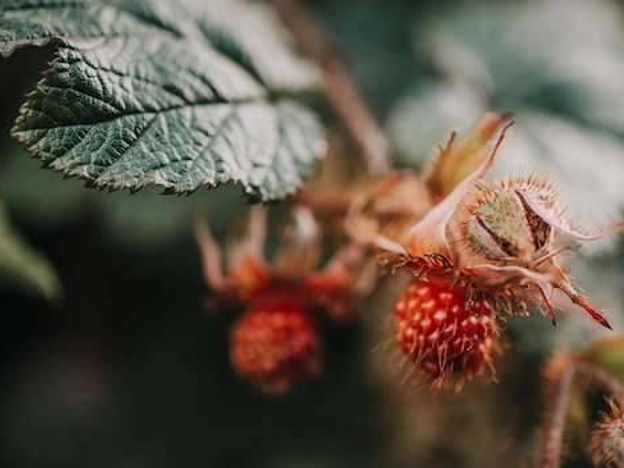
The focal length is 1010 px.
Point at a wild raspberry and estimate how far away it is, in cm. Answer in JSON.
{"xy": [444, 332], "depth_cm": 10.6}
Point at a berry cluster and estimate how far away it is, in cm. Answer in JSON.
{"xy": [470, 250], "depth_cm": 10.4}
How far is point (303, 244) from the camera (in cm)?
13.5
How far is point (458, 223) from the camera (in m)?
0.105
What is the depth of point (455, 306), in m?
0.107
